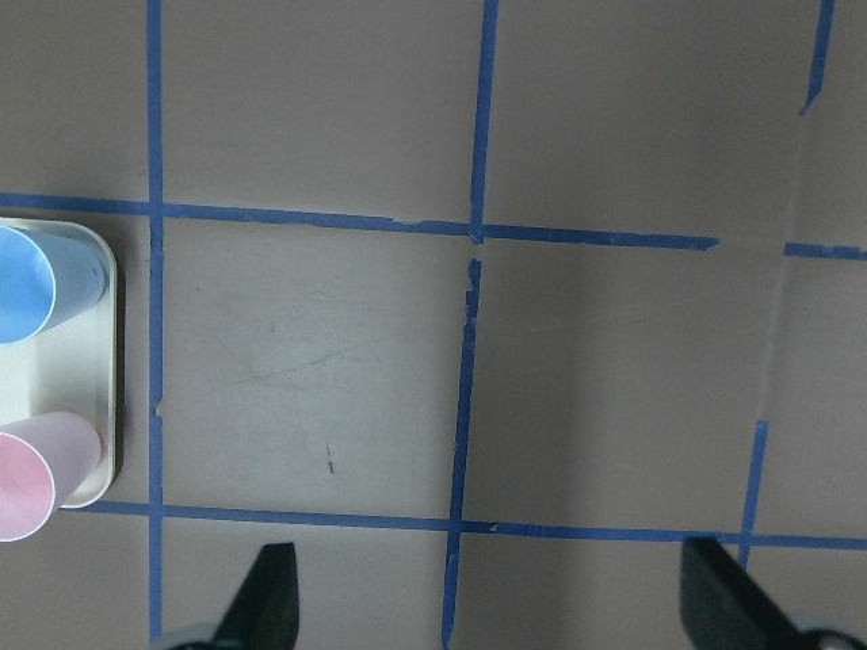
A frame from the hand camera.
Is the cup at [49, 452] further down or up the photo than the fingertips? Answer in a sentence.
In the photo, the cup at [49, 452] appears further up.
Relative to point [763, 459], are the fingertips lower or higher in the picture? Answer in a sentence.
The fingertips are lower in the picture.
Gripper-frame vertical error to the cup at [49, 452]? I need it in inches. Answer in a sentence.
The up/down offset of the cup at [49, 452] from the tool axis, in the end effector's frame, is 2.2 in down.
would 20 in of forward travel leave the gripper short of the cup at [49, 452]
Nope
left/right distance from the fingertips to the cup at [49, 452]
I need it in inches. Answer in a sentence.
The horizontal offset in the image from the tool tip to the cup at [49, 452] is 10.8 in left.
